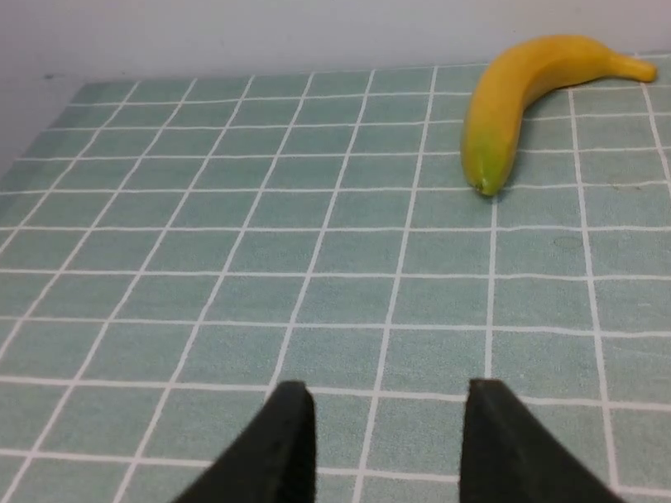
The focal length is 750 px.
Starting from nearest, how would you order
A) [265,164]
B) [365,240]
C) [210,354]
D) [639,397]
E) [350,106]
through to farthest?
[639,397] → [210,354] → [365,240] → [265,164] → [350,106]

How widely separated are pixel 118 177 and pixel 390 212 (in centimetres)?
18.2

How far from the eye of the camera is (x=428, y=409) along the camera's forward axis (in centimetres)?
30.4

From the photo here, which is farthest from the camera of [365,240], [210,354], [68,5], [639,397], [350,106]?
[68,5]

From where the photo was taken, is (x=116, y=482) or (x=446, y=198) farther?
(x=446, y=198)

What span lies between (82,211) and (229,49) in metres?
0.182

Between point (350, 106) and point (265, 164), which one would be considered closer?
point (265, 164)

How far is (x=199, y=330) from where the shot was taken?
0.360 m

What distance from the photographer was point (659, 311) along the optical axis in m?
0.327

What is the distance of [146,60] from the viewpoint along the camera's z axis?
0.581 meters

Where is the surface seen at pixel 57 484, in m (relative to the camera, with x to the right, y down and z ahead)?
(-0.109, 0.092, 0.302)

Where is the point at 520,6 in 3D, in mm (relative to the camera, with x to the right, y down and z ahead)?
(127, -169, 509)

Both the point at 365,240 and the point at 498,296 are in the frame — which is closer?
the point at 498,296

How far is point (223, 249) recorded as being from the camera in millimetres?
408

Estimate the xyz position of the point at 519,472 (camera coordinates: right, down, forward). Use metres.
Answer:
(0.021, 0.026, 0.086)

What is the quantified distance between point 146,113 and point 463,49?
23.3 cm

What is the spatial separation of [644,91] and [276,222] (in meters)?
0.255

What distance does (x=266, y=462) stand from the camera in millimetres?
88

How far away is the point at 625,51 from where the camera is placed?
1.700ft

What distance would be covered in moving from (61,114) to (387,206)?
0.917 ft

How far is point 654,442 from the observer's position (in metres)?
0.276

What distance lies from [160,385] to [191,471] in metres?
0.051

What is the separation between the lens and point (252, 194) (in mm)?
448
